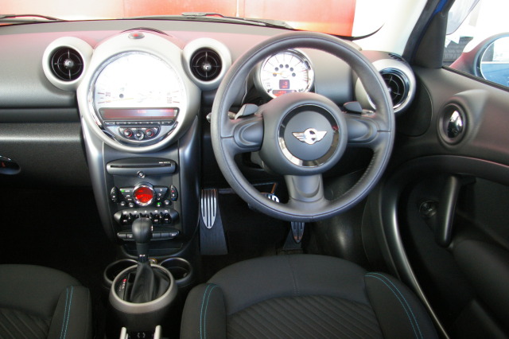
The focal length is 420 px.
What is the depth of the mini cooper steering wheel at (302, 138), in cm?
84.9
